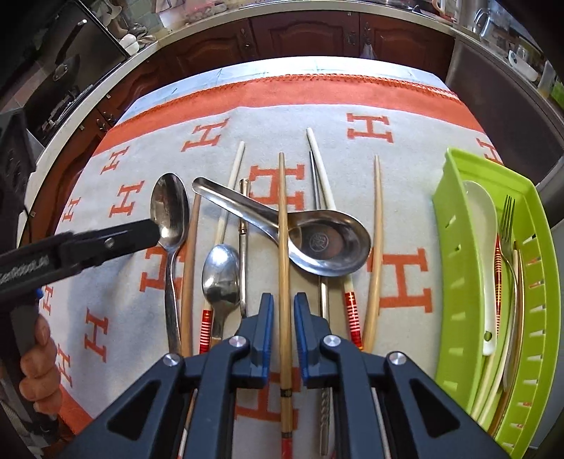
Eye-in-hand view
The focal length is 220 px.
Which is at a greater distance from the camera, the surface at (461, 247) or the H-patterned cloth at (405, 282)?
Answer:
the H-patterned cloth at (405, 282)
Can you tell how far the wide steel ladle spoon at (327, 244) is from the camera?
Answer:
about 13 cm
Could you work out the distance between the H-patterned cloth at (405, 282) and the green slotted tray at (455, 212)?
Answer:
about 6 cm
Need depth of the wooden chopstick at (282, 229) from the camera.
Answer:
about 14 cm
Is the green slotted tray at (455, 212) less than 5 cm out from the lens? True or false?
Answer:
false
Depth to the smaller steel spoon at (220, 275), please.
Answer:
about 13 cm
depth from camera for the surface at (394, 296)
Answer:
about 12 cm
